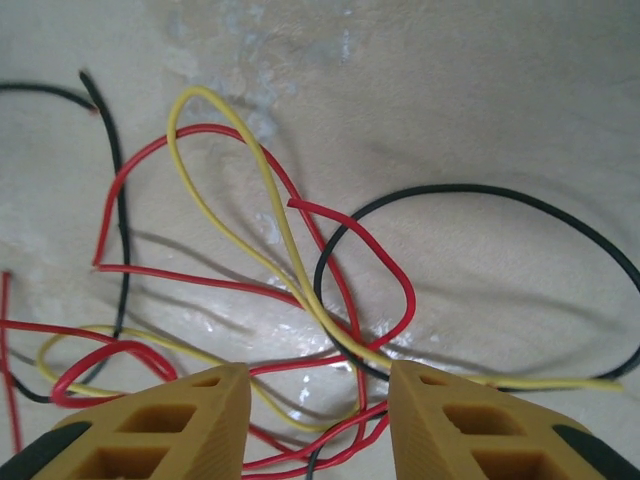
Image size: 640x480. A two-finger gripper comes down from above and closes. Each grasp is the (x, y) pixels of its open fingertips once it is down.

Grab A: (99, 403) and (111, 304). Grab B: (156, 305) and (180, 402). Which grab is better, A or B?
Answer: A

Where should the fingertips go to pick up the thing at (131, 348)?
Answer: [[101, 309], [123, 402]]

